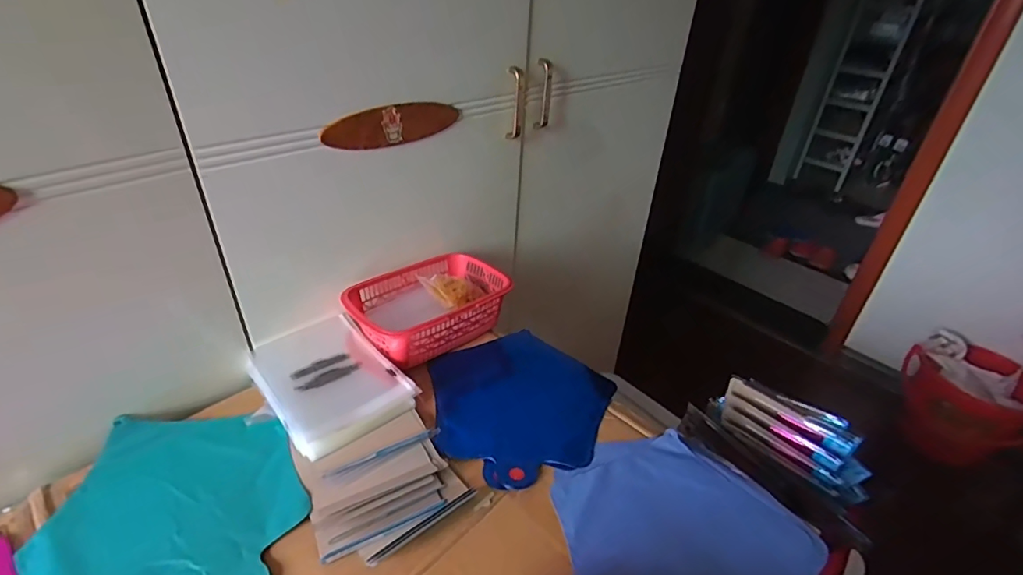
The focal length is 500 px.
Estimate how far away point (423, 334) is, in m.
0.665
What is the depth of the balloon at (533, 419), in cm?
62.2
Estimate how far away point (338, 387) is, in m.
0.582
